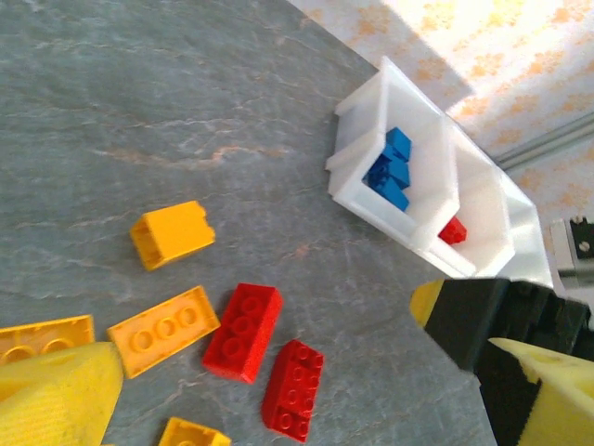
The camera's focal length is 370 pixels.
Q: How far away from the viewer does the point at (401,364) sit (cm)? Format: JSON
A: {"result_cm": 36.9}
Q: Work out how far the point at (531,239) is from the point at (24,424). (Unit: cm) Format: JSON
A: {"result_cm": 62.1}
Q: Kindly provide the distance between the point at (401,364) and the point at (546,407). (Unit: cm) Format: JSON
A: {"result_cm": 32.8}
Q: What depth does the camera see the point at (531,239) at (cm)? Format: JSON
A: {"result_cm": 53.7}
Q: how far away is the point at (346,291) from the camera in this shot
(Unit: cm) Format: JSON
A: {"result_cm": 35.7}
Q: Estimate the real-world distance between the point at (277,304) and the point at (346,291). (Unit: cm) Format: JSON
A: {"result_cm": 11.3}
